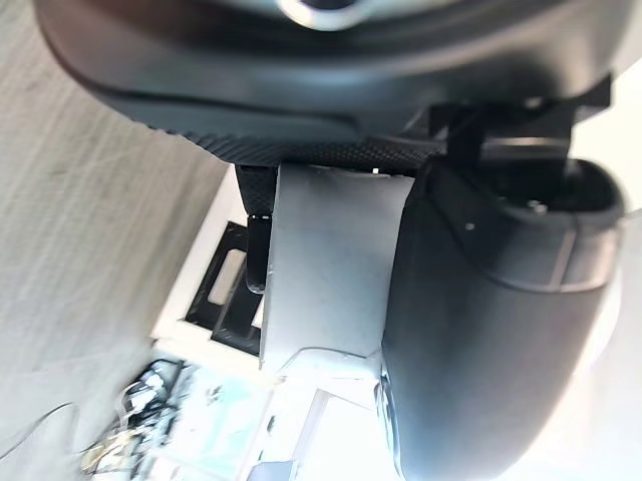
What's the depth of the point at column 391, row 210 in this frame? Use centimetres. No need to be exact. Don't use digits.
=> Eight centimetres.
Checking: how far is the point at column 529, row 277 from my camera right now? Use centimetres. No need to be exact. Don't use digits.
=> Four centimetres.
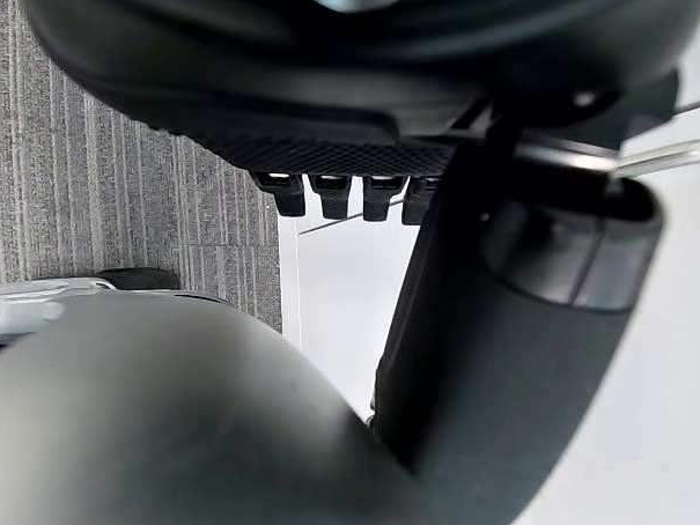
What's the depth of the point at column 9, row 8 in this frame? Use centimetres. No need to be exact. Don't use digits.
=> Forty-seven centimetres.
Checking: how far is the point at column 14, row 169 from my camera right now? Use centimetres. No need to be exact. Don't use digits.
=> Forty-seven centimetres.
